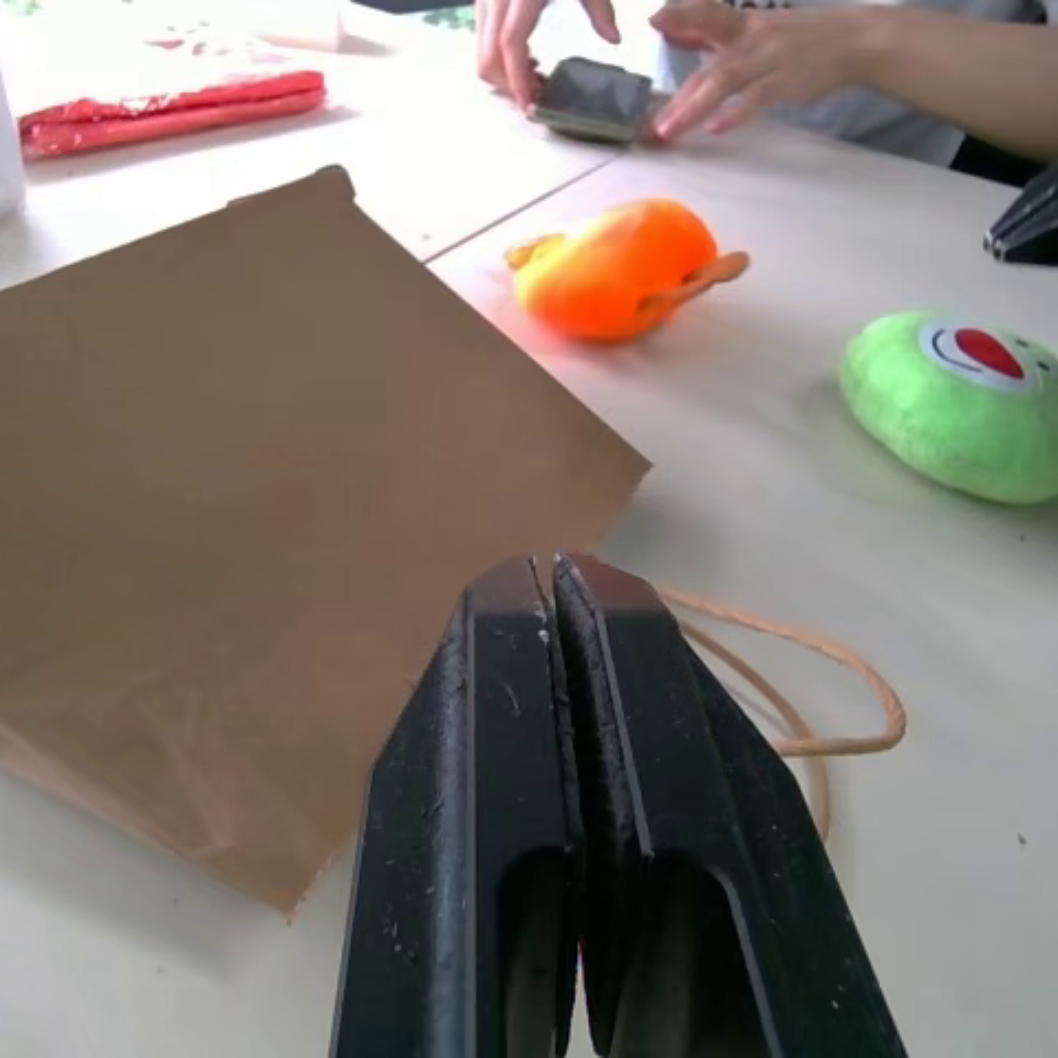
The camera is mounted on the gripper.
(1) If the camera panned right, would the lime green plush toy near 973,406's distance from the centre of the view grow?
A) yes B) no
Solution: B)
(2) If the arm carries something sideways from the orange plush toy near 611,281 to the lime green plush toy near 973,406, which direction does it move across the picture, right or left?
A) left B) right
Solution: B)
